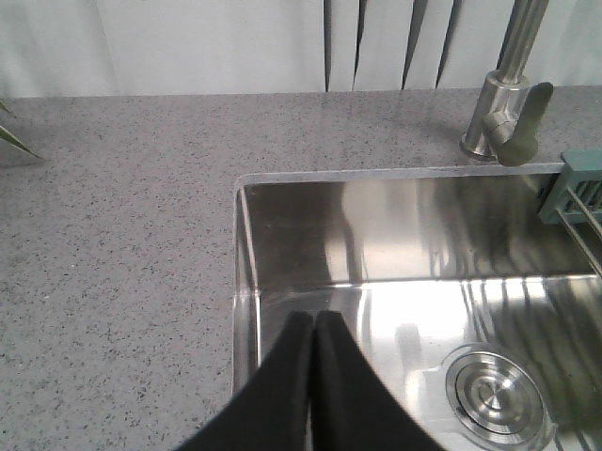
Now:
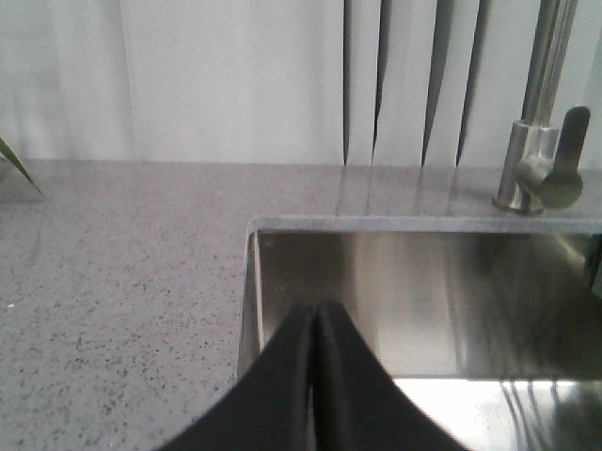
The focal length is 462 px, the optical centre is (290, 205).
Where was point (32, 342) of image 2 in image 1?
[73, 335]
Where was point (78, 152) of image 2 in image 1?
[62, 90]
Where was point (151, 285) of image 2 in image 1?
[158, 268]
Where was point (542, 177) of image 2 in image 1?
[504, 139]
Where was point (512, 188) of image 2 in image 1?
[478, 136]
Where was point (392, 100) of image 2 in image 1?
[374, 25]
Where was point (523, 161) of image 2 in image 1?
[490, 115]
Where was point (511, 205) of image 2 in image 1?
[475, 151]
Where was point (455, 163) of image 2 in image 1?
[435, 84]
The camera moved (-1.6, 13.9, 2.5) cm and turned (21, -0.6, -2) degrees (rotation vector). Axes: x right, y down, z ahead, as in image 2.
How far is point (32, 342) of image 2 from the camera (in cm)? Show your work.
In image 1: (73, 335)
Lens distortion: small
Corrected for the turn = (73, 335) rotated by (-21, 0.6, 2) degrees = (29, 538)
Parallax in y = 538 − 342 = 196 px
Pixels from centre = 538 − 205 = 333 px
Depth = (focal length × move down − pixels from centre × move ahead) / parallax = (462 × 13.9 − 333 × 2.5) / 196 = (6421.8 − 832.5) / 196 = 5589.3 / 196 = 28.5 cm
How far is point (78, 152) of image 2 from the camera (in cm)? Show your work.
In image 1: (62, 90)
Lens distortion: small
Corrected for the turn = (62, 90) rotated by (-21, 0.6, 2) degrees = (75, 254)
Parallax in y = 254 − 152 = 102 px
Pixels from centre = 254 − 205 = 49 px
Depth = (focal length × move down − pixels from centre × move ahead) / parallax = (462 × 13.9 − 49 × 2.5) / 102 = (6421.8 − 122.5) / 102 = 6299.3 / 102 = 61.8 cm
